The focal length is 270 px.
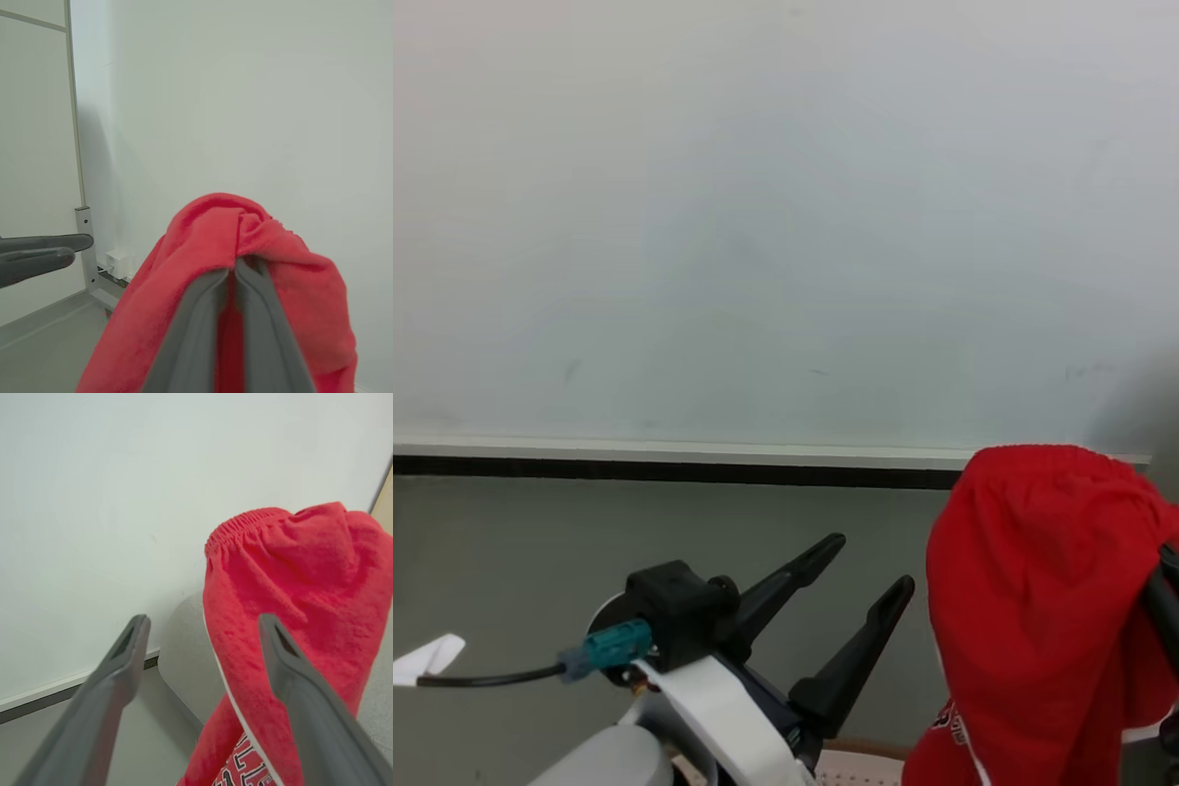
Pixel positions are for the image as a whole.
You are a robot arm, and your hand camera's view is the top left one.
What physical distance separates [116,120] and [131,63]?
0.189 meters

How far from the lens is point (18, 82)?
696 mm

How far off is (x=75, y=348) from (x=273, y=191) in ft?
2.353

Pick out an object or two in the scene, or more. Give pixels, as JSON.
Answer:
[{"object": "clothing", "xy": [209, 235]}]

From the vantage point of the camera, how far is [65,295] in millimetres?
895

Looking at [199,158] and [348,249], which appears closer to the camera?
[348,249]

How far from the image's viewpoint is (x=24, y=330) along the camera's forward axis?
2.692 ft

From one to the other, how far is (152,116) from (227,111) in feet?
0.871

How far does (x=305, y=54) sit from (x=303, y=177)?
248mm

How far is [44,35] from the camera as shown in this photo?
71.4 centimetres

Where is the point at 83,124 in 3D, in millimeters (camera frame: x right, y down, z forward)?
(-419, -271, 1055)

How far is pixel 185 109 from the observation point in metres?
0.724

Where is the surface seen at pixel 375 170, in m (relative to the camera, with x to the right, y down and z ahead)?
(0.334, -0.049, 0.453)

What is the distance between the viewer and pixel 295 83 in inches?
20.49

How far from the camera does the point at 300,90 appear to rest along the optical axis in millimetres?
518

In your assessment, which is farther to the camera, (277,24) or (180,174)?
(180,174)

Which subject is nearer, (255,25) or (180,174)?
(255,25)

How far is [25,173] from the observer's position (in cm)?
74.8
